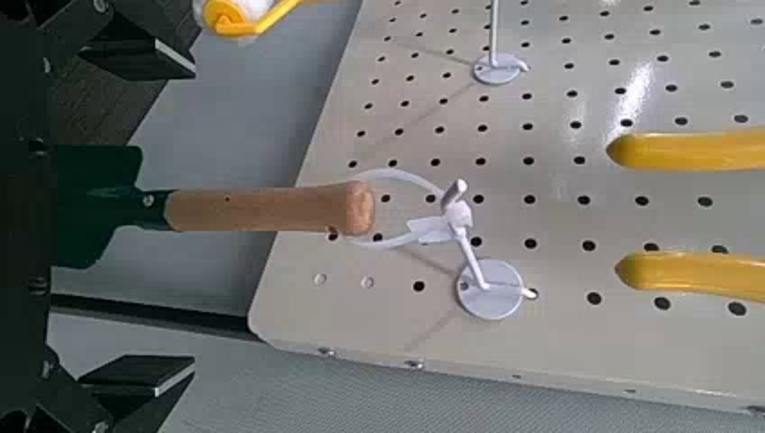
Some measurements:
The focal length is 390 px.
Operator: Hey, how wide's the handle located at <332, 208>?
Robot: Roughly 16 millimetres.
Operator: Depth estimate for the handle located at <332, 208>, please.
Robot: Depth: 137 millimetres.
